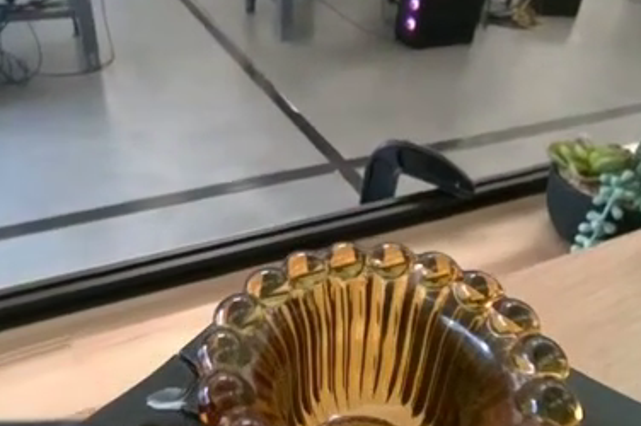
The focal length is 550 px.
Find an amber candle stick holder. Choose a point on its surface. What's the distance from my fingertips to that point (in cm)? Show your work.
Where the fingertips would meet: at (341, 317), depth ≈ 11.0 cm
Amber candle stick holder: at (391, 409), depth ≈ 8.9 cm
Ahead = object depth - fingertip depth = 8.9 - 11.0 = -2.1 cm
Right of the fingertips ≈ 0.6 cm
Down from the fingertips ≈ 1.2 cm
Straight-line distance = √(ahead² + right² + down²) = √((-2.1)² + 0.6² + 1.2²) = 2.5 cm
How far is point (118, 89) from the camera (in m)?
2.721
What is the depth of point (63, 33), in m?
3.275
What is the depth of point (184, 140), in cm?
235.8
